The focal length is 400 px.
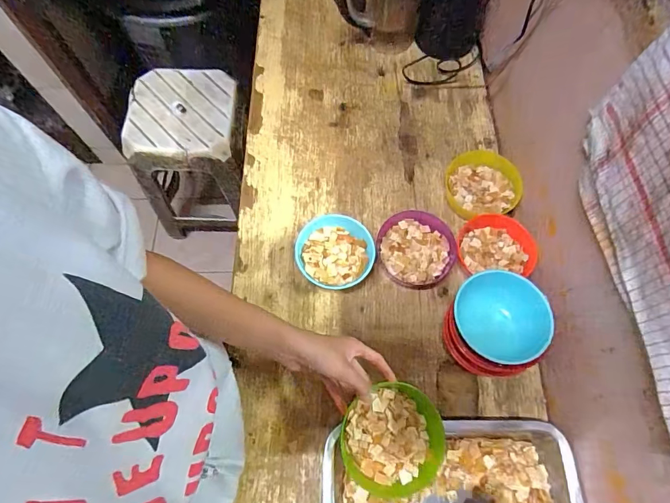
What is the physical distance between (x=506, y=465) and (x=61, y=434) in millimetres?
489

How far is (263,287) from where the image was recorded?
1.962 feet

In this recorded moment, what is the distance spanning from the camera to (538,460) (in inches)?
20.21

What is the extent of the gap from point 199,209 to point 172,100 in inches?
19.72

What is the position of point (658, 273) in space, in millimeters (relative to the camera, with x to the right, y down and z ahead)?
(281, 19, 347)

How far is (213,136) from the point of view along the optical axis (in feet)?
3.459

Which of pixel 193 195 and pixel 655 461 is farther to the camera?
pixel 193 195

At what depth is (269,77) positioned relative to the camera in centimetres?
76.5

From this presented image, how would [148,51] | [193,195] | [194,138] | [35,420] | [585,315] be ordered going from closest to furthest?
[35,420] < [585,315] < [194,138] < [148,51] < [193,195]

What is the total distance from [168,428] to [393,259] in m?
0.396

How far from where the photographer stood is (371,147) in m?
0.702

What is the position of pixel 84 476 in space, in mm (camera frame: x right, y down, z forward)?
(-141, 127, 225)

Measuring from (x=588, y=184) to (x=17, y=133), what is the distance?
1.692 feet

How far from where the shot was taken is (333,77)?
0.769 m

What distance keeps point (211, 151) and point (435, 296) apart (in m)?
0.708

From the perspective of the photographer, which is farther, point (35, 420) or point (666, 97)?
point (666, 97)

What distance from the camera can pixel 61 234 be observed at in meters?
0.242

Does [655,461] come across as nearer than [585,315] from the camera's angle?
Yes

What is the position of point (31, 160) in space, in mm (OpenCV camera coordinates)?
(-183, -55, 241)

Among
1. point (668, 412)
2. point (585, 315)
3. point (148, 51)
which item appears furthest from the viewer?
point (148, 51)

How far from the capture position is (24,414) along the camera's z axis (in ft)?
0.648

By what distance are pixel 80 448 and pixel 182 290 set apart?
0.210 meters

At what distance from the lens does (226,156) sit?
1.045 m
